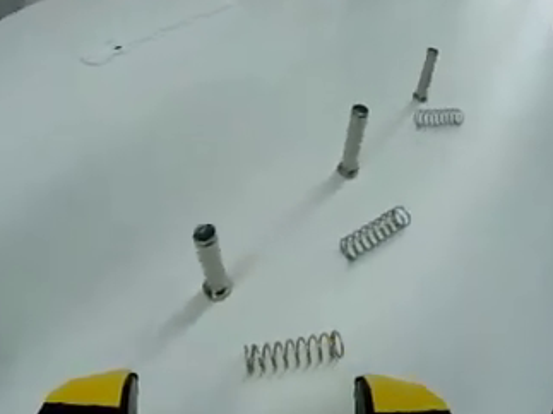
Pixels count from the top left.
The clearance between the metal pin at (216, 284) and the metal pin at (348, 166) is 119 millimetres.
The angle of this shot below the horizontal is 50 deg.
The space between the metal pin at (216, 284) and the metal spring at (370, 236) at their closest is 72 millimetres.
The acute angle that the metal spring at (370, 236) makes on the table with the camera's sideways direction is 32 deg.
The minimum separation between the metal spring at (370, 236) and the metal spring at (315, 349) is 49 millimetres.
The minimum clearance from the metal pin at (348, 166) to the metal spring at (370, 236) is 42 millimetres.
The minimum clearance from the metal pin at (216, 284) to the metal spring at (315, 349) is 33 millimetres.
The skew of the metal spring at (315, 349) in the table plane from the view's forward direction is 79 deg.
